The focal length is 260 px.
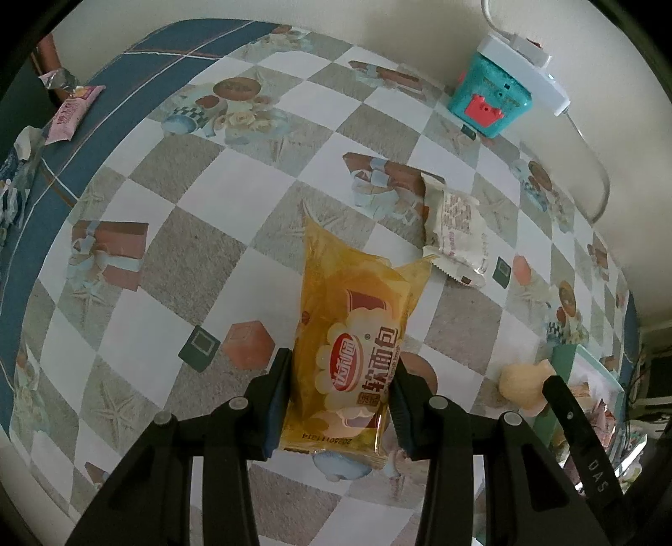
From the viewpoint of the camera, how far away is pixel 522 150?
0.840ft

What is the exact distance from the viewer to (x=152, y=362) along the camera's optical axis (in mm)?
131

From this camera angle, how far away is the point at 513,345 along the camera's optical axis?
7.28 inches

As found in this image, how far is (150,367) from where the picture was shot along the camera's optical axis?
0.13 meters

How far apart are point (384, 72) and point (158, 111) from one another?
26.0 cm

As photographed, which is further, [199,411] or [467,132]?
[467,132]

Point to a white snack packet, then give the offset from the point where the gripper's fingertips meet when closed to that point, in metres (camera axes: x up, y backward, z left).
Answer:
(455,229), offset (0.078, -0.040, -0.088)

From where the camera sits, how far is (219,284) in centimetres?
15.1

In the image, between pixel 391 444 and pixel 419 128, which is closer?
pixel 391 444

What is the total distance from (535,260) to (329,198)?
22.2 cm

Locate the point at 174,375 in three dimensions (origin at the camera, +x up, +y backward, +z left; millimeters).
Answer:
(-54, -133, 100)

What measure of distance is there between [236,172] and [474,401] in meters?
0.25

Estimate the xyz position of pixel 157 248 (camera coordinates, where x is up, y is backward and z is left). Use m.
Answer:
(0.028, -0.146, 0.122)

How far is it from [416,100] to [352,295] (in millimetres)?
271

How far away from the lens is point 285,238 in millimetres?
165

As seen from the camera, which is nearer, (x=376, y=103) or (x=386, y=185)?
(x=386, y=185)

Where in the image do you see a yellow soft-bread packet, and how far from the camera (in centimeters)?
(353, 336), 9.0 centimeters

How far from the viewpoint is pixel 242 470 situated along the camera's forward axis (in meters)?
0.05

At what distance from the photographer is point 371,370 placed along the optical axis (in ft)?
0.29

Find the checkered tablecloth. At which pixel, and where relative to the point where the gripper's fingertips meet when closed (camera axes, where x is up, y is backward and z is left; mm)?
(200, 234), offset (71, -24, 89)
